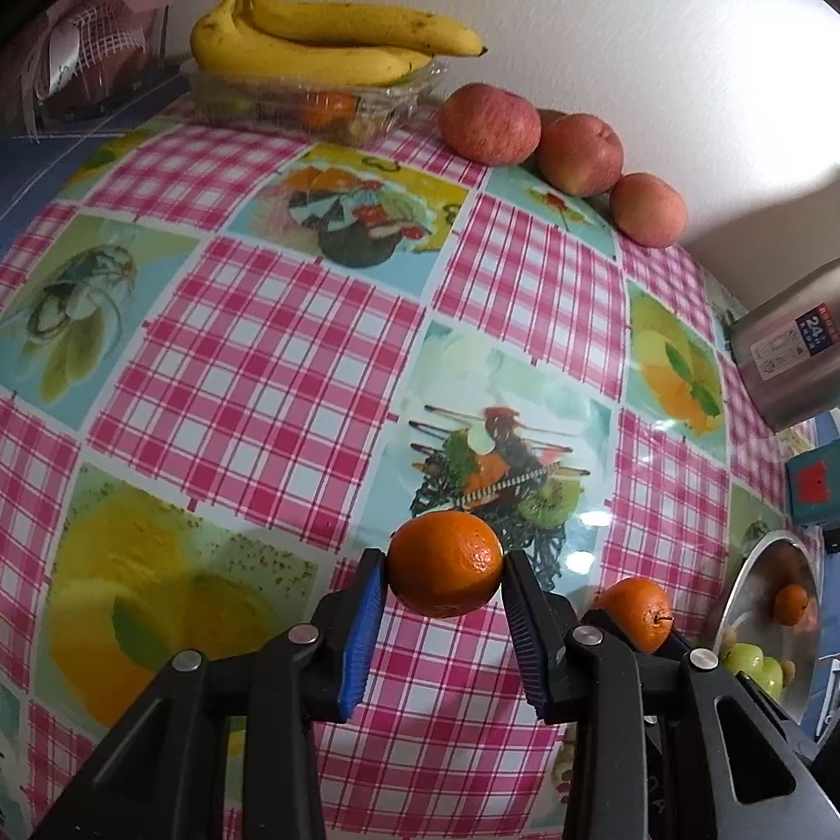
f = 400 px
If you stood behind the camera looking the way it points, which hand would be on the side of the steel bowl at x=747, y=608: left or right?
right
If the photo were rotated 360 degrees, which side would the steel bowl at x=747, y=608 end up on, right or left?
right
